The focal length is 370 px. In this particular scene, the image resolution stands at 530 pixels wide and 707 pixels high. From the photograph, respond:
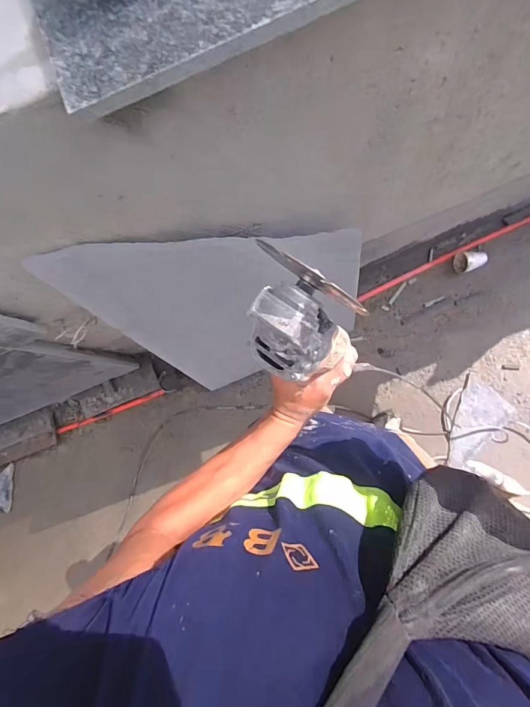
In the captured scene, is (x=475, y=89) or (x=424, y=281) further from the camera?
(x=424, y=281)

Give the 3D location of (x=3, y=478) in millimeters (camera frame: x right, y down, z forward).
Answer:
(-1057, 504, 1481)

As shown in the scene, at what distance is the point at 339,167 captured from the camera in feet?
2.201

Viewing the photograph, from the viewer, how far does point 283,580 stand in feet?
0.761

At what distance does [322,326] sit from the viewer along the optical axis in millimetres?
323

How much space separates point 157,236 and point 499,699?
0.669 metres

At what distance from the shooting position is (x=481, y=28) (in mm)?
477

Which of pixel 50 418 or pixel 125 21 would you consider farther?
pixel 50 418

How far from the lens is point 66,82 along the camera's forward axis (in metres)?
0.323

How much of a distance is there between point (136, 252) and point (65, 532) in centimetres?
133.8

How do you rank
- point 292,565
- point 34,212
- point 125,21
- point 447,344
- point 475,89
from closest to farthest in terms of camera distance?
point 292,565 → point 125,21 → point 34,212 → point 475,89 → point 447,344

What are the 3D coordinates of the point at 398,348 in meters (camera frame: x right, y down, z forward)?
(0.497, -0.017, 1.357)

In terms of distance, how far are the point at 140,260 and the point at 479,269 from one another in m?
1.202

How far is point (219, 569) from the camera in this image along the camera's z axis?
23.7cm

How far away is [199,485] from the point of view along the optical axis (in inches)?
16.46

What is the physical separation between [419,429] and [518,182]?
829 mm

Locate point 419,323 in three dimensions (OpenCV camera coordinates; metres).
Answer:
(0.574, -0.110, 1.355)

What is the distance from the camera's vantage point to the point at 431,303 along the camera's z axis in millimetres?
1346

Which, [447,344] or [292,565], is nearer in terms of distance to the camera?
[292,565]

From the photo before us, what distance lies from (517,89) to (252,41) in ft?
1.934

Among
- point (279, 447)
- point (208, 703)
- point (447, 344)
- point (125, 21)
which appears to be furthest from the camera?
point (447, 344)

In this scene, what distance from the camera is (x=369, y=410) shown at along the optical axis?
133.8 cm

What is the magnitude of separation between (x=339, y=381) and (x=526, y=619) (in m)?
0.245
